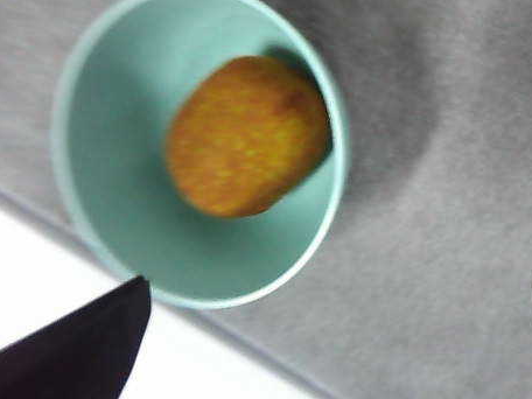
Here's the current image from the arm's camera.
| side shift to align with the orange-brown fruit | 3.6 centimetres to the left |
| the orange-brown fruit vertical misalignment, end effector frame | 1.1 centimetres up |
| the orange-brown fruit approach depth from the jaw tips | 8.3 centimetres |
